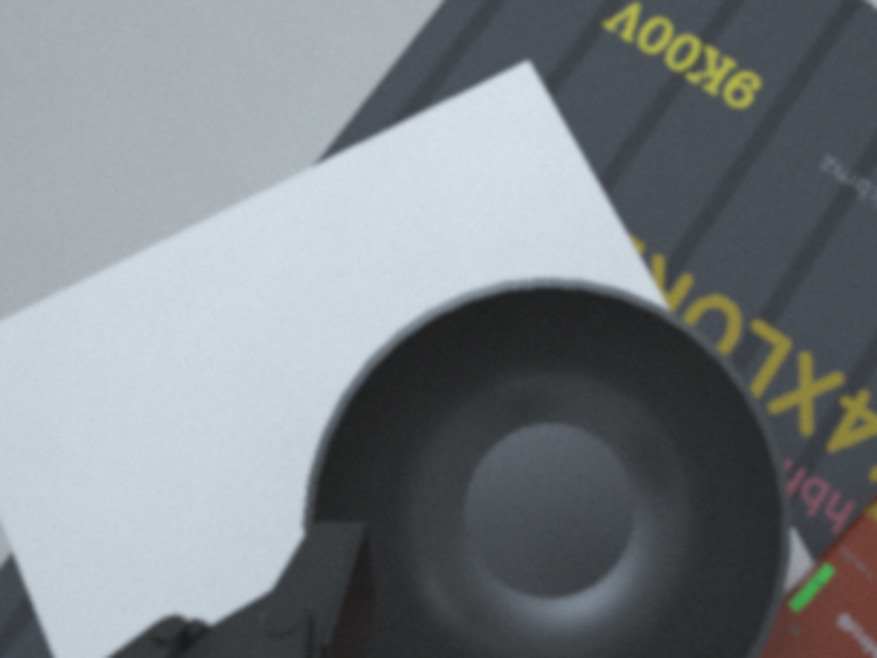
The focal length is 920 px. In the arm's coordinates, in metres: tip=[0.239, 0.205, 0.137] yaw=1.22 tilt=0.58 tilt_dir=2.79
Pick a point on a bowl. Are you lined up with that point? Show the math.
Bowl: pixel (555, 529)
Spot straight below the gripper: (594, 507)
Gap right in the picture ~ -0.014 m
Gap up in the picture ~ -0.007 m
Picture right, in the arm's axes = (cos(yaw), sin(yaw)) = (cos(1.22), sin(1.22)) = (0.344, 0.939)
Picture up, in the arm's axes = (-sin(yaw), cos(yaw)) = (-0.939, 0.344)
Move = gap right * picture right + gap up * picture up = -0.014 * (0.344, 0.939) + (-0.007) * (-0.939, 0.344) = (0.002, -0.016) m
Target = tip + move = (0.239, 0.205) + (0.002, -0.016) = (0.241, 0.189) m
Distance to move = sqrt(0.002**2 + (-0.016)**2) = 0.016 m
Lined up (within 0.02 m)? 0.016 < 0.02, so yes
